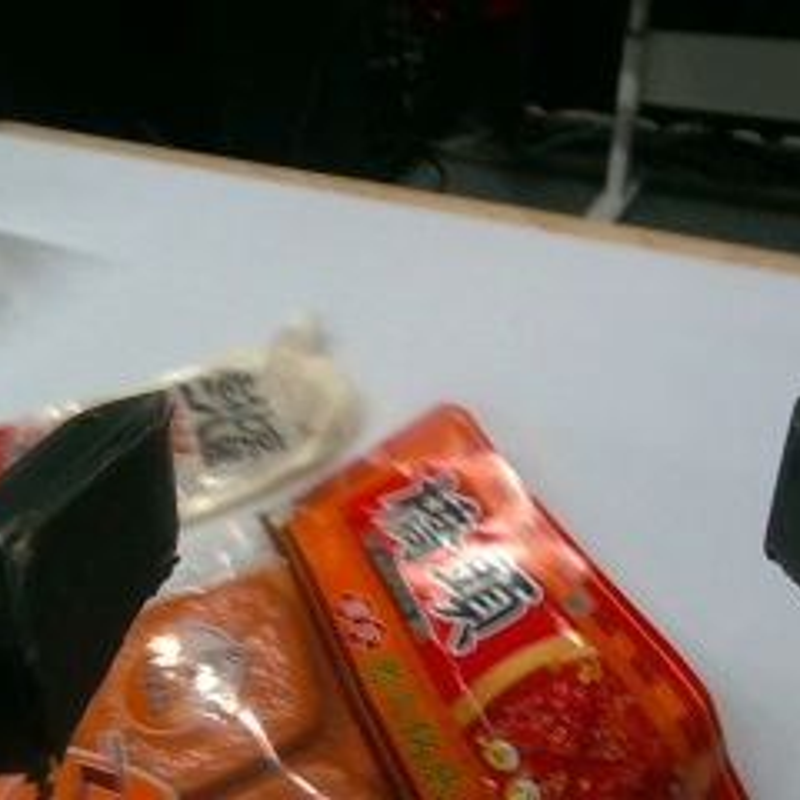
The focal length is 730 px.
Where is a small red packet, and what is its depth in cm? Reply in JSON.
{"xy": [531, 695], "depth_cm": 20.4}
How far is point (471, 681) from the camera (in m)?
0.212
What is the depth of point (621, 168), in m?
1.653
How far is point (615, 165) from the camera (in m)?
1.653
